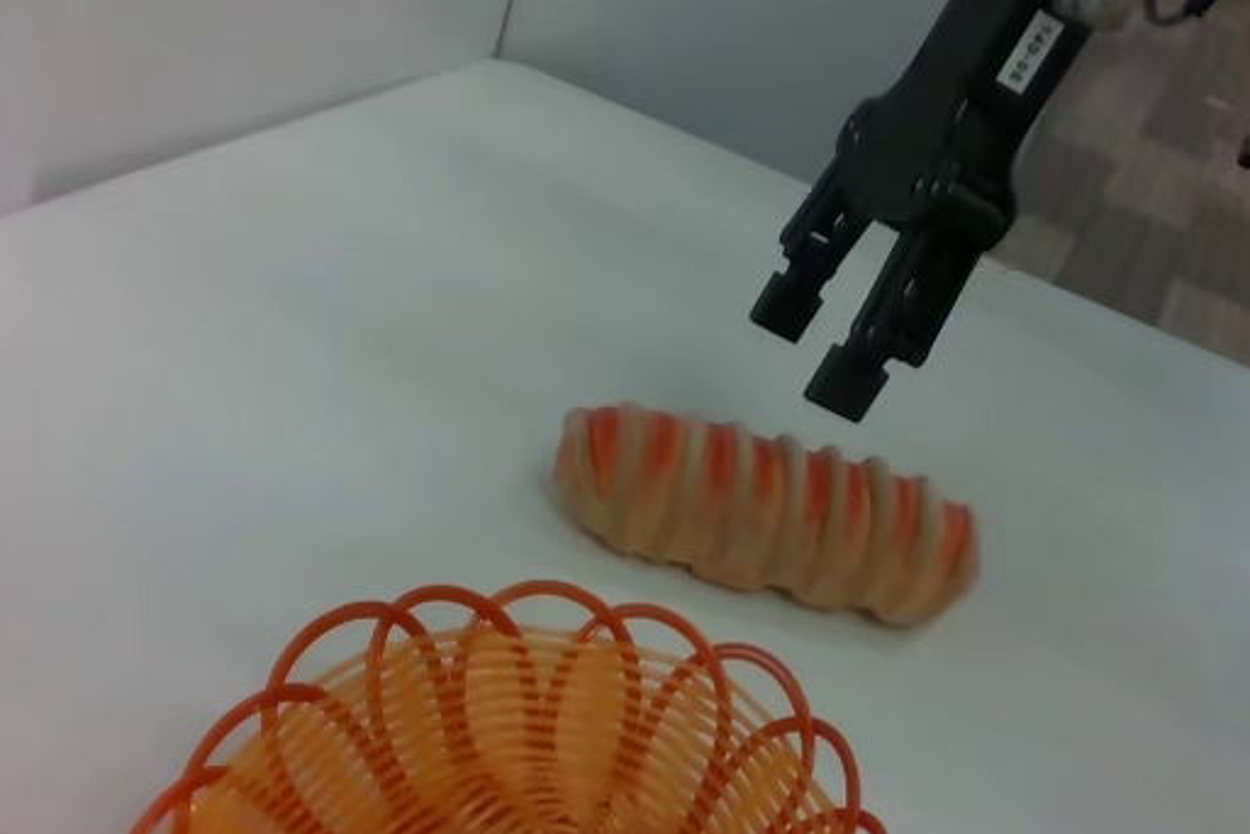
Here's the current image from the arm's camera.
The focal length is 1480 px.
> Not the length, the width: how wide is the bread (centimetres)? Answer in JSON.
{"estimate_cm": 5.2}
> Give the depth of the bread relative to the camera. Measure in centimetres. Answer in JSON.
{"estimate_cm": 44.8}
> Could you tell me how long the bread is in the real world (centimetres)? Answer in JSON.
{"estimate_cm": 13.6}
